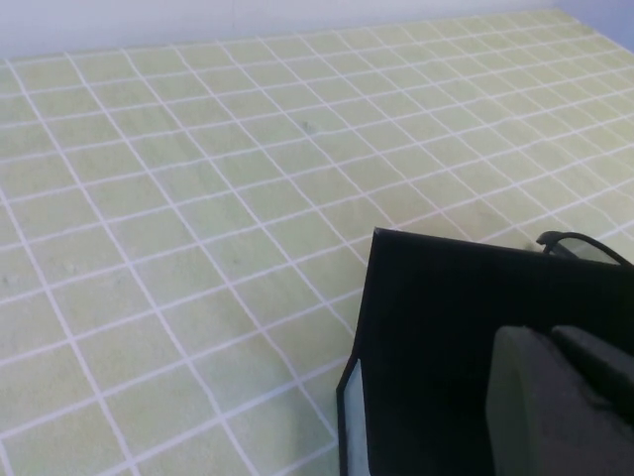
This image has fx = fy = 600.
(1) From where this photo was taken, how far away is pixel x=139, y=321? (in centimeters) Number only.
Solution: 34.1
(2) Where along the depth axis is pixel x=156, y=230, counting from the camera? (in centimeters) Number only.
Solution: 39.5
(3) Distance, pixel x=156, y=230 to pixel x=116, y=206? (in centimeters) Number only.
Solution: 3.4
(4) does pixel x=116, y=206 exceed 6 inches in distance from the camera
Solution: yes
